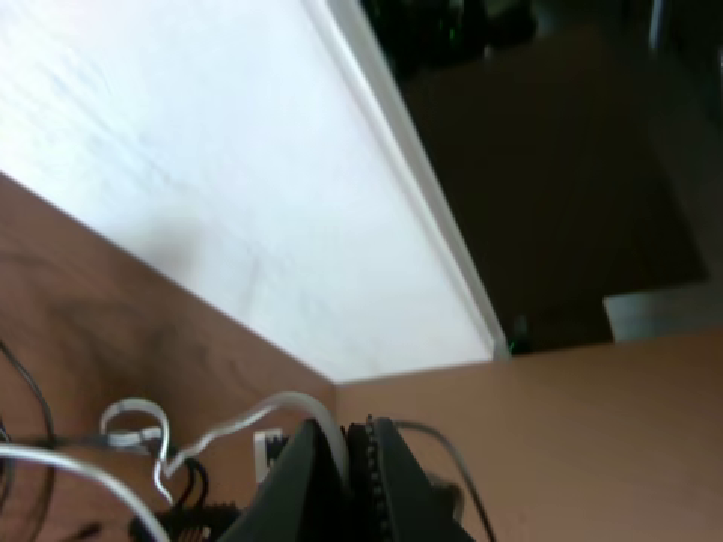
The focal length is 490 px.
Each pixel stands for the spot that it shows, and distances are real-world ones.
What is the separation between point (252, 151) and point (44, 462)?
357 mm

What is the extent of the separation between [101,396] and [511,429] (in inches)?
27.95

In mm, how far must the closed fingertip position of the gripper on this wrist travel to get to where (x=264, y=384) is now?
777

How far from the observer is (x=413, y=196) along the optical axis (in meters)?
0.536

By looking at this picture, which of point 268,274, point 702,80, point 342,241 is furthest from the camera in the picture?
point 702,80

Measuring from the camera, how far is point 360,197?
0.530m

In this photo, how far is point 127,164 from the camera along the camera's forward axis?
0.470 m

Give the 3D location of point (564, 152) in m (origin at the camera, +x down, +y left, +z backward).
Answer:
(-0.268, -0.458, -1.119)

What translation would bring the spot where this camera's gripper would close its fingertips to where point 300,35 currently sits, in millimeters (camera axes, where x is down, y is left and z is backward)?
(-209, 41, -265)

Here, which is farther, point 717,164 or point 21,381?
point 717,164

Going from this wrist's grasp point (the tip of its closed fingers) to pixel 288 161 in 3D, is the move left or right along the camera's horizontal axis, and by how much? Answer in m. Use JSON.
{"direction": "left", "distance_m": 0.068}

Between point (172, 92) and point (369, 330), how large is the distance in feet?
1.802

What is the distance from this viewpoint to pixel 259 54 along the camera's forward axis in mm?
372

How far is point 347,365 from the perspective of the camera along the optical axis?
1.013 m

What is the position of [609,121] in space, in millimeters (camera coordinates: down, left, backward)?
(-340, -560, -1119)

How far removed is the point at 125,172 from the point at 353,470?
1.571 feet

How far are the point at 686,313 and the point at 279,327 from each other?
735mm

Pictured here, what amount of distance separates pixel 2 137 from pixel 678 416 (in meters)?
1.013

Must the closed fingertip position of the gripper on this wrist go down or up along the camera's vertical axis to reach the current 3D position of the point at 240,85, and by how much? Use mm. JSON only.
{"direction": "up", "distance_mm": 185}

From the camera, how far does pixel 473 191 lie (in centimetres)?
115.7

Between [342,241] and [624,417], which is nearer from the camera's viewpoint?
[342,241]

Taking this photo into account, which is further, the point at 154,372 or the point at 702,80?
the point at 702,80

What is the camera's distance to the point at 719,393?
81.7 cm

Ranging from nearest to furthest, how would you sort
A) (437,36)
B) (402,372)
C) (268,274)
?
(268,274) → (402,372) → (437,36)

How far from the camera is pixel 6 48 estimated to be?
0.356 meters

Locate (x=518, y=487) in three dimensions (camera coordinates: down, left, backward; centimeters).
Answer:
(38.5, -28.0, -87.6)

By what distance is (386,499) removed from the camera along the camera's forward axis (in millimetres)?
65
